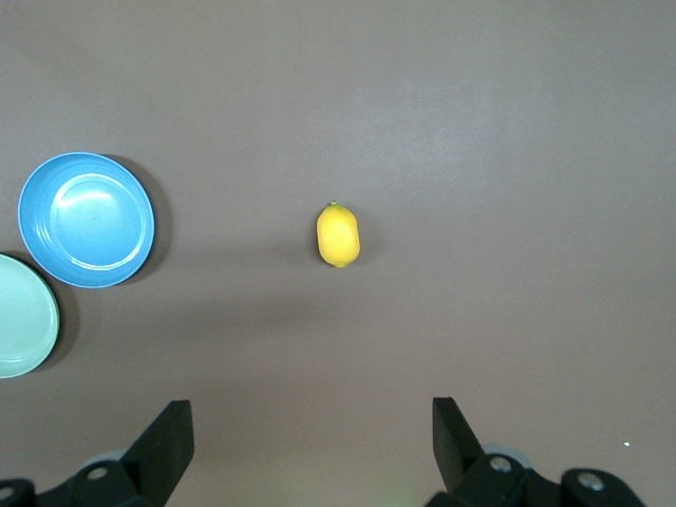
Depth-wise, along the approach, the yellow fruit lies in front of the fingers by 40.1 centimeters.
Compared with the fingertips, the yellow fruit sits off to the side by 0.9 centimeters right.
